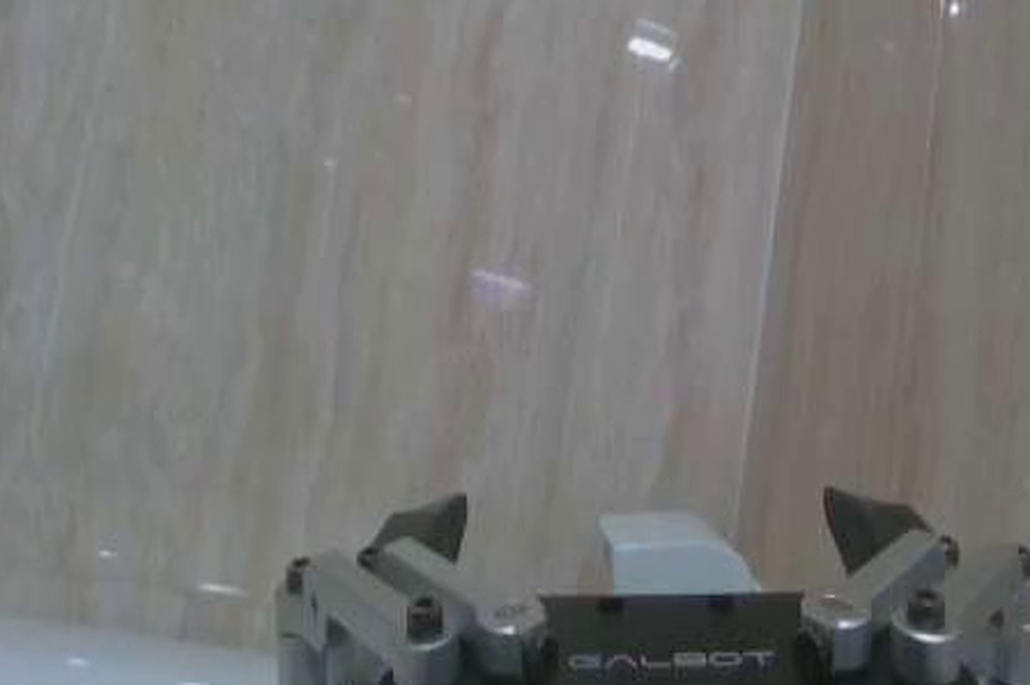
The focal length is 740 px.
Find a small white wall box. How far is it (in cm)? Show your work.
Position in the image: (672, 550)
Endpoints: (608, 552), (736, 552)
Size in pixels = 736 - 608 = 128 px
Real size ~ 9.7 cm
Distance = focal length * real size / size in pixels = 740 * 9.7 / 128 = 56.1 cm
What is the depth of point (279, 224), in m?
0.623
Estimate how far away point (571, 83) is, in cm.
68.9
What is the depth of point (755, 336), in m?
0.705
